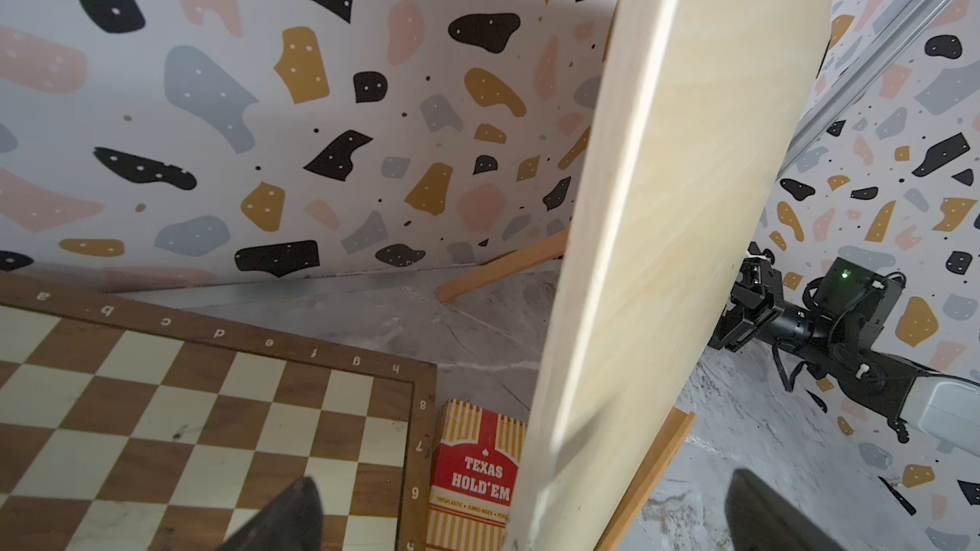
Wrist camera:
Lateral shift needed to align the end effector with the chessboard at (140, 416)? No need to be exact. 185 millimetres left.
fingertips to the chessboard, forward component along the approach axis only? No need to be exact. 79 millimetres.
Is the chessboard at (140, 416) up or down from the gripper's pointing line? Down.
